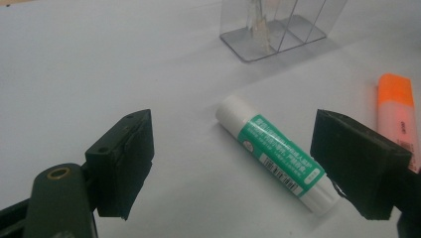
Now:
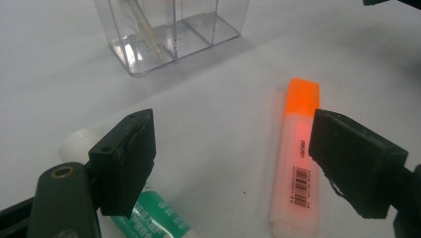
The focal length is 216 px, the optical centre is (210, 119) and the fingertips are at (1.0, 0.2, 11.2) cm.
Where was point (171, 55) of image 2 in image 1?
[273, 48]
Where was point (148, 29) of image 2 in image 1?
[263, 26]
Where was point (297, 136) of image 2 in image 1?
[396, 118]
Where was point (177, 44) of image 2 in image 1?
[276, 40]
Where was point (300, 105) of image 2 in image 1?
[395, 95]
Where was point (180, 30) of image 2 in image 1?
[276, 29]
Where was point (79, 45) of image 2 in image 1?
[195, 35]
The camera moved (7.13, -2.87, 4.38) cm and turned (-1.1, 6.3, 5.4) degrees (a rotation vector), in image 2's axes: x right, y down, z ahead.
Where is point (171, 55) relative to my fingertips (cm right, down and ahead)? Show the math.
Match in image 1: (273, 48)
Lens distortion: small
Without the rotation = (273, 48) rotated by (1.1, -6.3, -5.4) degrees = (241, 41)
Shift in x = 241 − 171 = 70 px
Pixels from centre = 241 − 210 = 31 px
Depth = (focal length × move right − pixels from centre × move ahead) ÷ shift = (216 × 7.13 − 31 × 4.38) ÷ 70 = (1540.08 − 135.78) ÷ 70 = 1404.3 ÷ 70 = 20.1 cm
Right of the camera = (x − centre x) × depth ÷ focal length = (171 − 210) × 20.1 ÷ 216 = -3.6 cm
Down from the camera = (y − centre y) × depth ÷ focal length = (55 − 119) × 20.1 ÷ 216 = -6.0 cm
From the fingertips = (right, down, depth) − fingertips = (-3.6, -6.0, 20.1) − (1.0, 0.2, 11.2) = (-4.6, -6.2, 8.9) cm
Would the fingertips close on that exact spot? no
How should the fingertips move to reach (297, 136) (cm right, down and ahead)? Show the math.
Match in image 1: (396, 118)
Lens distortion: small
Without the rotation = (396, 118) rotated by (1.1, -6.3, -5.4) degrees = (357, 99)
Shift in x = 357 − 297 = 60 px
Pixels from centre = 357 − 210 = 147 px
Depth = (focal length × move right − pixels from centre × move ahead) ÷ shift = (216 × 7.13 − 147 × 4.38) ÷ 60 = (1540.08 − 643.86) ÷ 60 = 896.22 ÷ 60 = 14.9 cm
Right of the camera = (x − centre x) × depth ÷ focal length = (297 − 210) × 14.9 ÷ 216 = 6.0 cm
Down from the camera = (y − centre y) × depth ÷ focal length = (136 − 119) × 14.9 ÷ 216 = 1.2 cm
From the fingertips = (right, down, depth) − fingertips = (6.0, 1.2, 14.9) − (1.0, 0.2, 11.2) = (5.0, 1.0, 3.7) cm
Would the fingertips close on that exact spot? no
